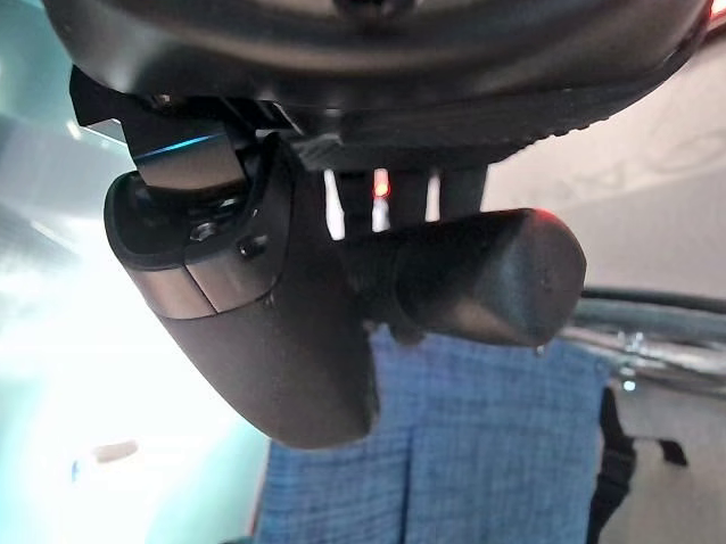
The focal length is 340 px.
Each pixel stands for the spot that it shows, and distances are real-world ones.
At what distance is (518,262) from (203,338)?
6.5 cm

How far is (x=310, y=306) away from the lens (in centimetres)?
6.3

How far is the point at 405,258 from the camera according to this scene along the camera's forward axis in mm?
92

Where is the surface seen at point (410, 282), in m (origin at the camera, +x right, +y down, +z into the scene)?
(0.012, 0.003, 0.090)

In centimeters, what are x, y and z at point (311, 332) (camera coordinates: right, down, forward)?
(-1.0, 1.2, 6.5)

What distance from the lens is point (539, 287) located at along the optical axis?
0.077 meters

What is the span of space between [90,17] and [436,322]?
0.262 feet

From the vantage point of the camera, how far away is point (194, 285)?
2.11 inches

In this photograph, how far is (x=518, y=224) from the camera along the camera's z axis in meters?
0.075

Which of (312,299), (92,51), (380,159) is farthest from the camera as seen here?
(380,159)

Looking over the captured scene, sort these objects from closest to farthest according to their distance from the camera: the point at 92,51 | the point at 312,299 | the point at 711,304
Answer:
the point at 92,51 < the point at 312,299 < the point at 711,304

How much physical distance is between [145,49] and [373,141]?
0.119 feet

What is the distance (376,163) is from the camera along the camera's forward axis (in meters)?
0.092

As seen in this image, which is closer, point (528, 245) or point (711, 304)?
point (528, 245)

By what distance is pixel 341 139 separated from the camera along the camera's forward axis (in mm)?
64

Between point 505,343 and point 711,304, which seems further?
point 711,304

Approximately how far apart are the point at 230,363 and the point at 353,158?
0.056m

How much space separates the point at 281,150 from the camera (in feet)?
0.201

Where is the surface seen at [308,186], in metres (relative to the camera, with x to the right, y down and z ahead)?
(-0.011, -0.017, 0.067)

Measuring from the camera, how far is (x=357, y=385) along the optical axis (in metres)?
0.078

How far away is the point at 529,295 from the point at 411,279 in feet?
0.092

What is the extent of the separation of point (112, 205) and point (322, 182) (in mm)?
44

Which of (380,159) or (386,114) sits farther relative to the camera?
(380,159)
